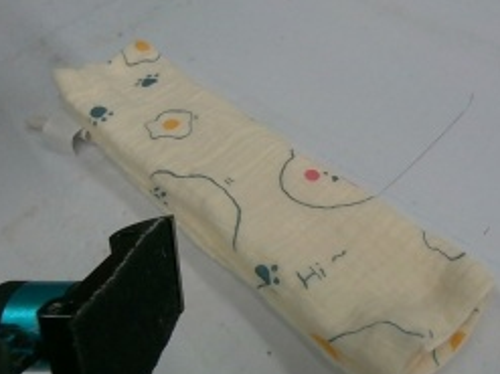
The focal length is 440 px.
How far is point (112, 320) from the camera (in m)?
0.073
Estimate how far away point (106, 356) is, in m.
0.070
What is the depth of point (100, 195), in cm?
26.4
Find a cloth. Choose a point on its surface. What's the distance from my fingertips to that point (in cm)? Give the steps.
Where the fingertips would meet: pixel (342, 247), depth ≈ 11.2 cm
Cloth: pixel (371, 286), depth ≈ 18.4 cm
Forward = object depth - fingertip depth = 18.4 - 11.2 = 7.2 cm
Right of the fingertips ≈ 1.8 cm
Down from the fingertips ≈ 2.0 cm
Distance = sqrt(forward^2 + right^2 + down^2) = sqrt(7.2^2 + 1.8^2 + 2.0^2) = 7.7 cm
